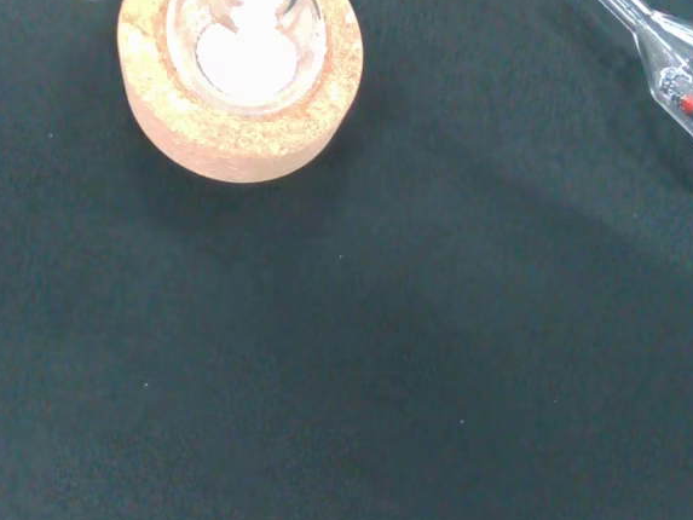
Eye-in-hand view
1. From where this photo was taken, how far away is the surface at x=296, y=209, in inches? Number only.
10.5
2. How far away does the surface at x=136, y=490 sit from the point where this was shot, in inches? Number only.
9.4
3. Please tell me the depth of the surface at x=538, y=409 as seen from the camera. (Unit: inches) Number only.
10.8
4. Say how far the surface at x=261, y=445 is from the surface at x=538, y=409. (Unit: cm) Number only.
10.3
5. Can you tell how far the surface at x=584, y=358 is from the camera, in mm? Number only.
282
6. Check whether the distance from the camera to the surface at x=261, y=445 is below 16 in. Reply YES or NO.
YES
